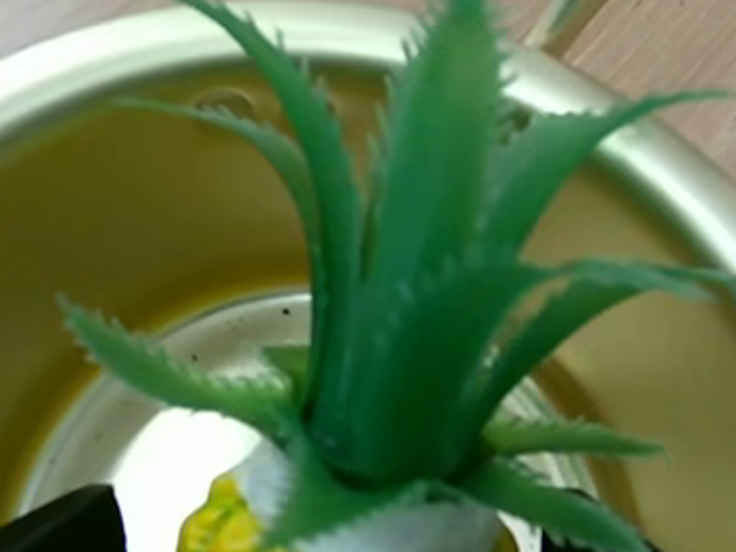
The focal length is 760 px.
Distance of pixel (582,81) from the lens?

about 11.7 cm

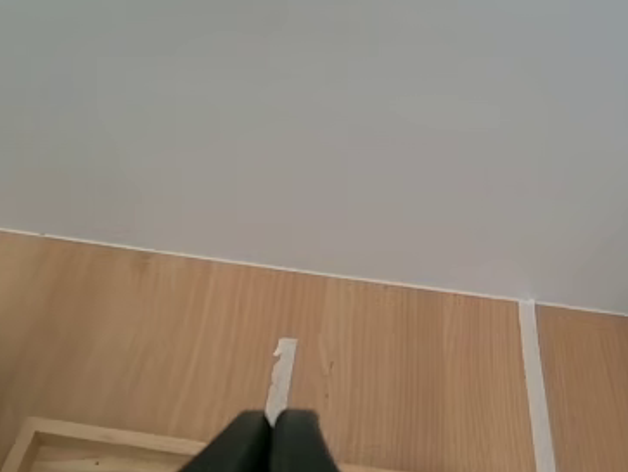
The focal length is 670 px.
Distance of pixel (185,170) from the lens?

about 42.0 cm

